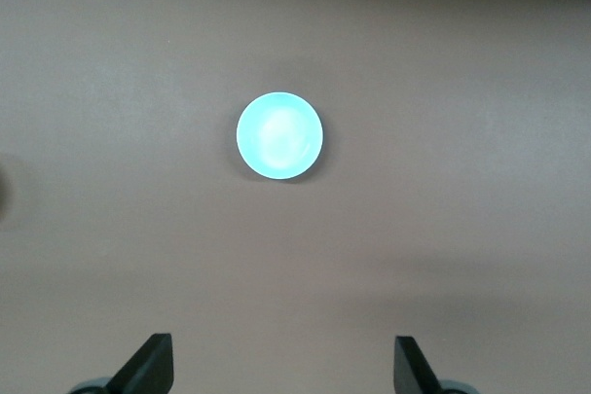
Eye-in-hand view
How far do the fingertips need to slide left or right to match up with the blue bowl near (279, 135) in inches? Answer in a sentence.
Answer: Measured sideways from the fingers, the position of the blue bowl is 1.3 inches left.
How much approach distance remains between the fingertips and the blue bowl in inches? Answer in a sentence.
Answer: In the pointing direction, the distance still to close between the jaws and the blue bowl is 16.4 inches.
How far up or down in the gripper frame must the TCP shift to be aligned with the blue bowl in inches? Answer in a sentence.
Answer: In the wrist camera image, the vertical offset of the blue bowl from the gripper's pointing line is 4.7 inches up.
